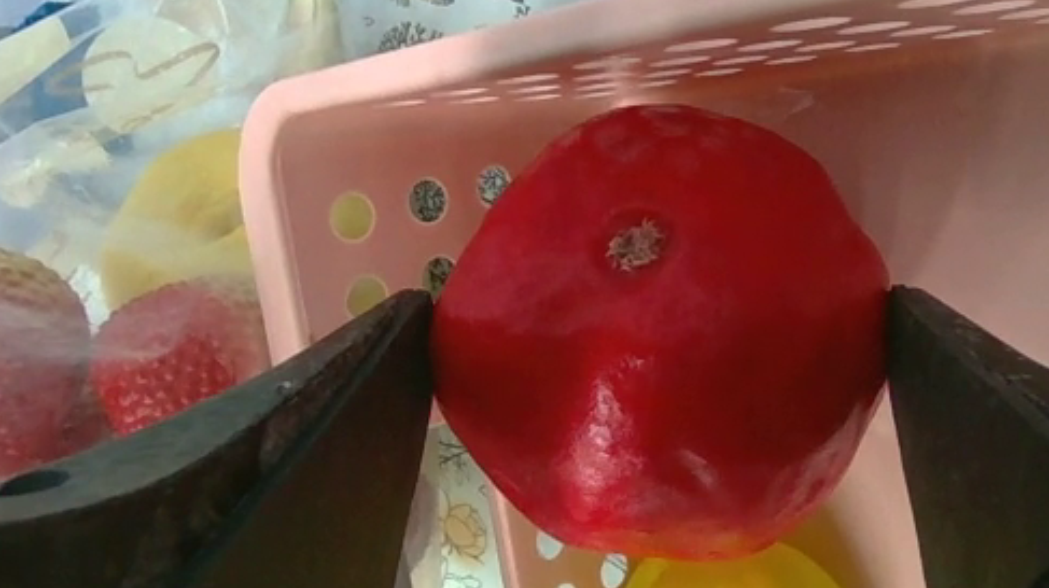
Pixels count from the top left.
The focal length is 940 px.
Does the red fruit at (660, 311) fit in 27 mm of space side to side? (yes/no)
no
